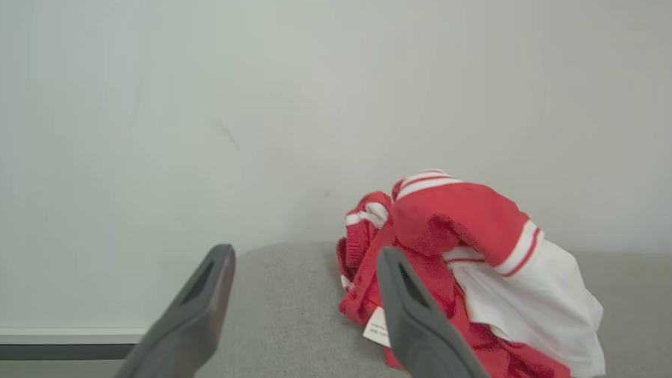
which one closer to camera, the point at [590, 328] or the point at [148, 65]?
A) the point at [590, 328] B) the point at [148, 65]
A)
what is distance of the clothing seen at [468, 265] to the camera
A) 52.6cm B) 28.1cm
B)
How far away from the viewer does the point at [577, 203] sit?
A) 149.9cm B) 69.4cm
B)
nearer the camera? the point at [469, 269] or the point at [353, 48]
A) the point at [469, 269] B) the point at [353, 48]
A)
